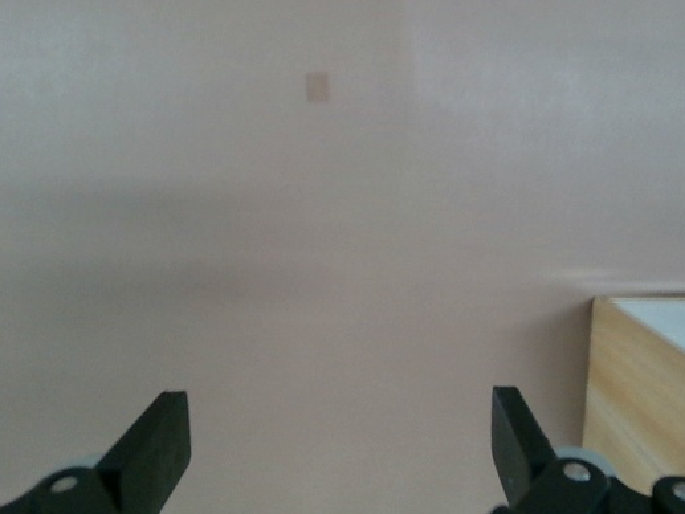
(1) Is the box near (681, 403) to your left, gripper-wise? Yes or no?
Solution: No.
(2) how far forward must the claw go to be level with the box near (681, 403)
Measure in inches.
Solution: 9.8
